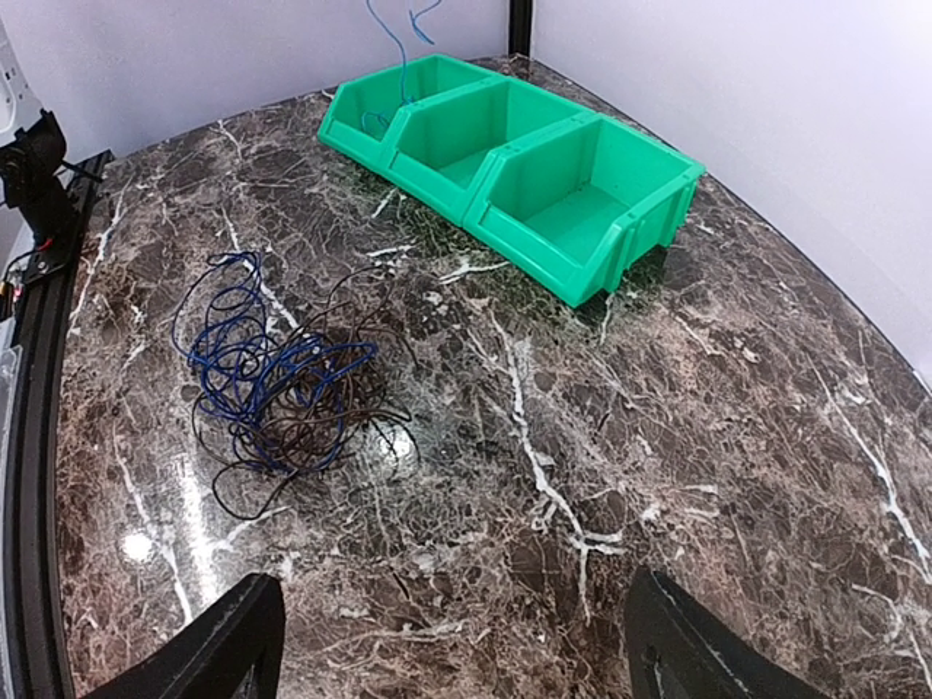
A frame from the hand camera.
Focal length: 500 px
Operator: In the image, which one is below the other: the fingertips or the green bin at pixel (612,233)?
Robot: The fingertips appear below the green bin at pixel (612,233) in the image.
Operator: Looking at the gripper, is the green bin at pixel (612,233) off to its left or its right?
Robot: Right, I think.
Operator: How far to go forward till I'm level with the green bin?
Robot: Estimated 10.4 in.
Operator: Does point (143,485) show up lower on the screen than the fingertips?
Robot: No.
